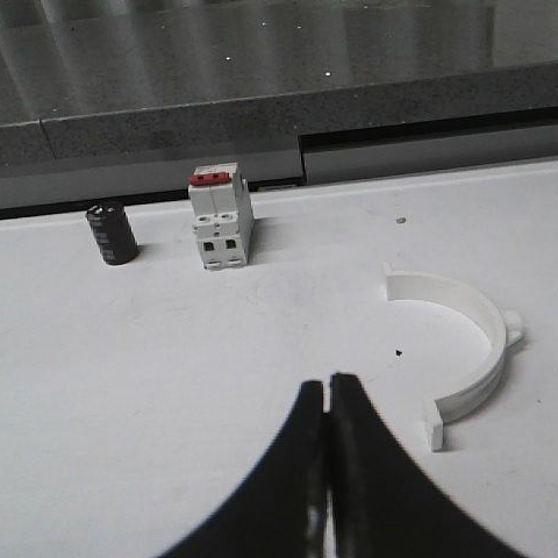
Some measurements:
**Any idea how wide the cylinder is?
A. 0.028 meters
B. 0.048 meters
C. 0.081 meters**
A. 0.028 meters

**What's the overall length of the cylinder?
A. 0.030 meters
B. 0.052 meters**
B. 0.052 meters

